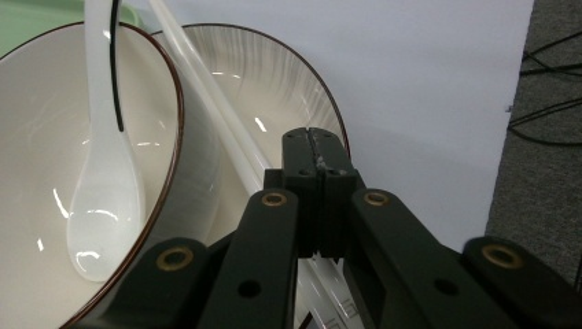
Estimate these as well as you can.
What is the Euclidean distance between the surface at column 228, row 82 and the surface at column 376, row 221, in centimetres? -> My estimate is 12.9 centimetres.
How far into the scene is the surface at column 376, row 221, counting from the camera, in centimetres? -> I'd say 6.8 centimetres.
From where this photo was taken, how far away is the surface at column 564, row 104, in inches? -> About 30.3 inches from the camera.
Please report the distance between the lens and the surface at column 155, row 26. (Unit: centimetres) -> Roughly 21.7 centimetres.
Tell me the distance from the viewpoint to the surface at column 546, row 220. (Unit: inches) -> About 26.9 inches from the camera.
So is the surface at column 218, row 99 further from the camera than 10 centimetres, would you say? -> yes
